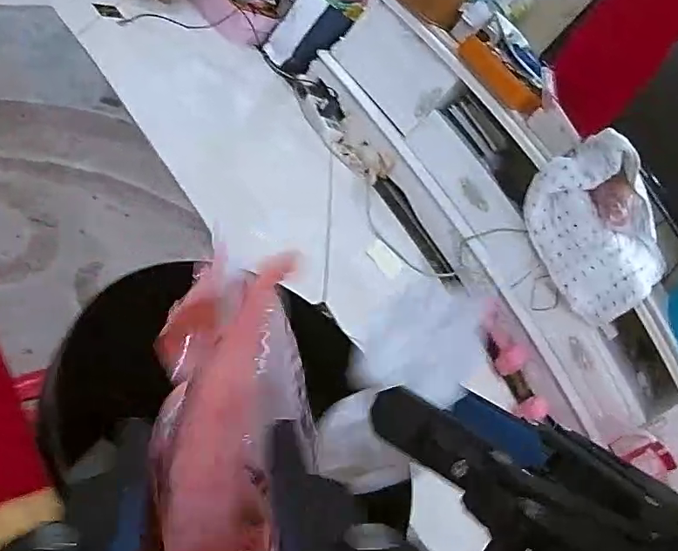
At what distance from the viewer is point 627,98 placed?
4.876 feet

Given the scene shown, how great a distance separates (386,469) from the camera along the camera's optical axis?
0.189 metres

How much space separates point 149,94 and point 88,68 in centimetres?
16.6

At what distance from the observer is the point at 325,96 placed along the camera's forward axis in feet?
5.531

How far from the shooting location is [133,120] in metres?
1.105

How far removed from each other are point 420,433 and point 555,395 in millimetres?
1422

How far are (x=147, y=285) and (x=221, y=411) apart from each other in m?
0.166

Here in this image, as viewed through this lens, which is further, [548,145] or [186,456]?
[548,145]

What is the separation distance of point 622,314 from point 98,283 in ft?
4.079

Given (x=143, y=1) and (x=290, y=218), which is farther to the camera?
(x=143, y=1)

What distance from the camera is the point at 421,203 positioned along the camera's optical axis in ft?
5.235

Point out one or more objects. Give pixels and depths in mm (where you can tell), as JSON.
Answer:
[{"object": "tissue", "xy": [355, 438], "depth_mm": 190}, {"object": "pink plastic wrapper", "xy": [224, 481], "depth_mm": 112}, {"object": "white TV cabinet", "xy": [477, 159], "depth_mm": 1498}, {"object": "black round bin", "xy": [93, 368]}]

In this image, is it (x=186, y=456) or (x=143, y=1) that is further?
(x=143, y=1)

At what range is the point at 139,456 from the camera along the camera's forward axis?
95 mm

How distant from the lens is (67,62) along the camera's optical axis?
109.1 centimetres

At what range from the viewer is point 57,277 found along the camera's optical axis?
2.452 feet

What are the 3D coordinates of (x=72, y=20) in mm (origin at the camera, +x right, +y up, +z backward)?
(-681, 717, -1219)

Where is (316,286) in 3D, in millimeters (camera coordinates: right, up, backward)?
(-48, -23, -1161)
